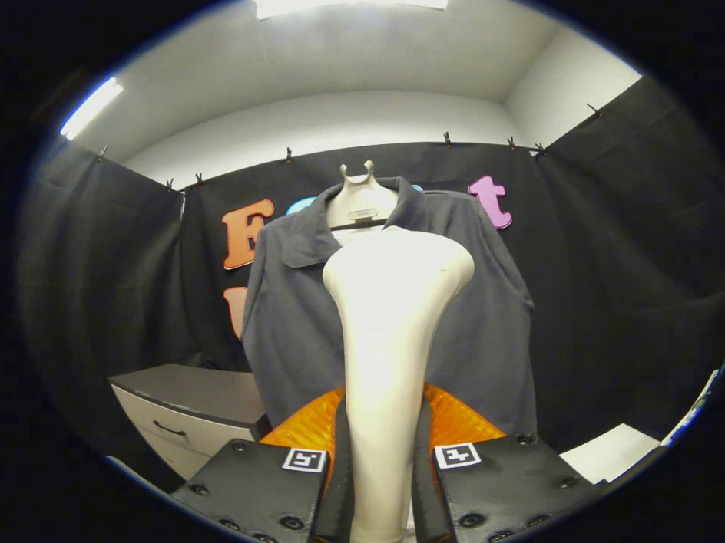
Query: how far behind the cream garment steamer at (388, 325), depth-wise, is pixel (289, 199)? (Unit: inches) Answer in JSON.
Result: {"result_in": 39}
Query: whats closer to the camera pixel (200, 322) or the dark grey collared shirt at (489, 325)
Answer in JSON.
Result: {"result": "dark grey collared shirt at (489, 325)"}
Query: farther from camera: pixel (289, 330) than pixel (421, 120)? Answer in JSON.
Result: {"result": false}
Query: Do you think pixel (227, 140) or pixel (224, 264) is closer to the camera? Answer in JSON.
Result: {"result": "pixel (224, 264)"}
